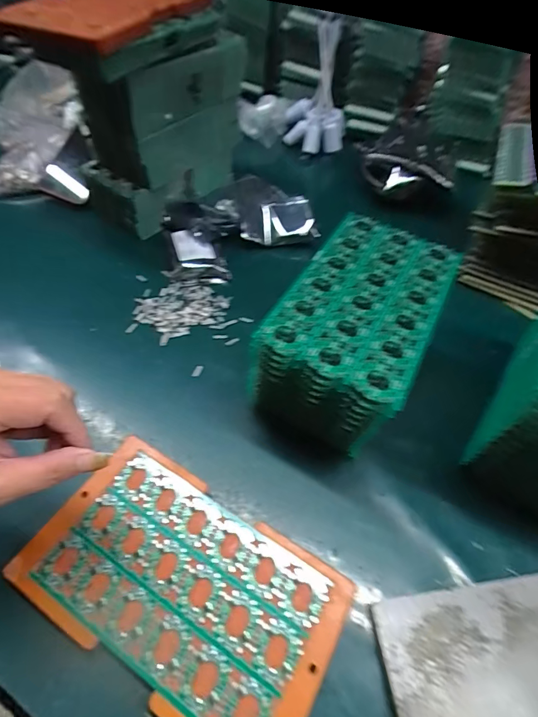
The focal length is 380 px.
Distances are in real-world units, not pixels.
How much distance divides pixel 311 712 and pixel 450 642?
11.4 cm

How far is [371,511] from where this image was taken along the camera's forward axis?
14.10 inches

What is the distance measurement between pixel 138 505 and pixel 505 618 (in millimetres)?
307

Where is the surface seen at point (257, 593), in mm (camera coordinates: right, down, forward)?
(-9, 182, 297)

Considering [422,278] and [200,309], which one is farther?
[200,309]

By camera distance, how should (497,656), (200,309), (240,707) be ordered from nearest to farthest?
(240,707) → (497,656) → (200,309)

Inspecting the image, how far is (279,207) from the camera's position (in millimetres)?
602

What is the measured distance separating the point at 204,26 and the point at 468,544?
2.349 feet

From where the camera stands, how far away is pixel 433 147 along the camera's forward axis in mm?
643

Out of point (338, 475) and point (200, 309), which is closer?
point (338, 475)

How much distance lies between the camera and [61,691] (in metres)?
0.264

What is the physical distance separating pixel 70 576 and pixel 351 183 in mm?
732

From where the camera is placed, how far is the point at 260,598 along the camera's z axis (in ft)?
0.970

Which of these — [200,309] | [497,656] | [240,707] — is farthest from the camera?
[200,309]

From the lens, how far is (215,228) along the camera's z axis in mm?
575

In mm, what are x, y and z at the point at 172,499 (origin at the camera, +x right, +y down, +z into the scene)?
(-84, 123, 336)

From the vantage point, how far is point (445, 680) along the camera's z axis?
27.5cm

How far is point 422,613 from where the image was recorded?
0.301 meters

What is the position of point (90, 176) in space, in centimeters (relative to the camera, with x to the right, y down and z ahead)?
(-26.4, -26.9, 56.9)

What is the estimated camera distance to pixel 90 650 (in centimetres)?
27.3

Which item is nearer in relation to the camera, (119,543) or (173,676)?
(173,676)

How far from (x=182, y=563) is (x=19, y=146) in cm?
77.0

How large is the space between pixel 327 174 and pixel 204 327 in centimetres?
48.2
